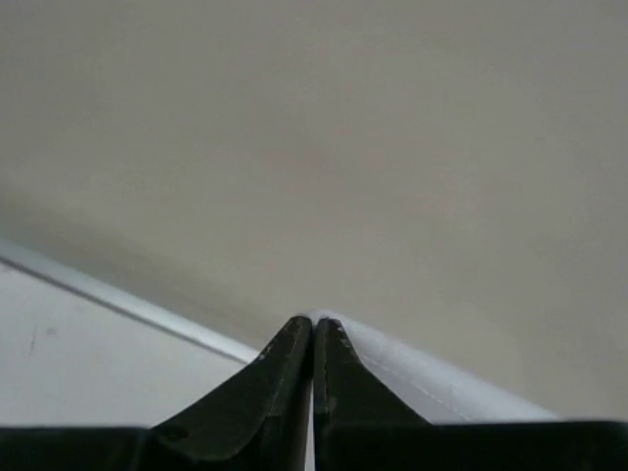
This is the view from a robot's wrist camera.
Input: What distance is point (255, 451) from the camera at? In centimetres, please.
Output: Around 6.5 centimeters
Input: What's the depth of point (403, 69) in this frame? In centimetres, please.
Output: Around 37.7 centimeters
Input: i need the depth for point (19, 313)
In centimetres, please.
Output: Around 51.1 centimeters
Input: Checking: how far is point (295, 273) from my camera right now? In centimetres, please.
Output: Around 55.8 centimeters
